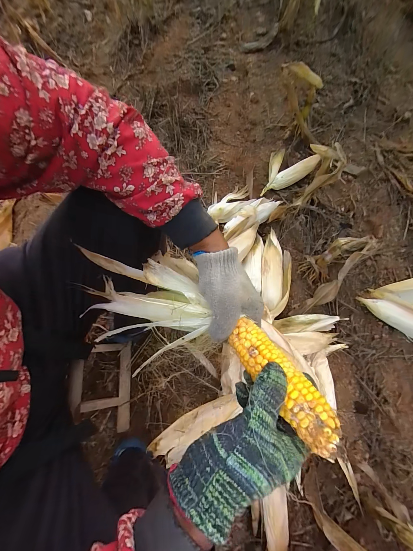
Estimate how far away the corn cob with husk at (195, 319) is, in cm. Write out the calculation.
Opposite edges: (86, 288), (337, 415)
Actual span ≈ 32.0 cm
Span in pixels = √((337 − 86)² + (415 − 288)²) = 281 px
Focal length ≈ 230 px
Depth = focal length × actual span / span in pixels = 230 × 32.0 / 281 = 26.2 cm
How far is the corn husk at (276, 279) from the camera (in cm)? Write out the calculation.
Opposite edges: (271, 228), (271, 319)
Actual span ≈ 29.6 cm
Span in pixels = 319 − 228 = 91 px
Depth = focal length × actual span / span in pixels = 230 × 29.6 / 91 = 74.8 cm
